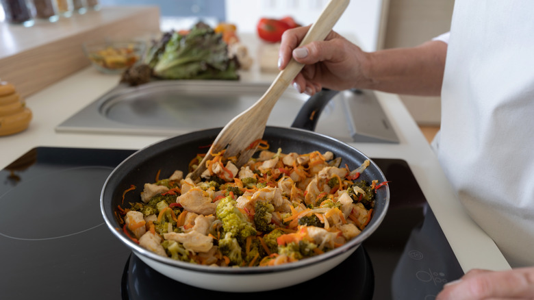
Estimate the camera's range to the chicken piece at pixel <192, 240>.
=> approximately 0.409 m
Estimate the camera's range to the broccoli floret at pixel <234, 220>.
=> approximately 0.424 m
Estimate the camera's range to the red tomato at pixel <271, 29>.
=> approximately 1.291 m
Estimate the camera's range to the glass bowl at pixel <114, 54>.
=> approximately 1.019 m
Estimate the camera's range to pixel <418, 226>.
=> approximately 0.497 m
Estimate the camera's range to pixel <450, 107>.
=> approximately 0.562 m
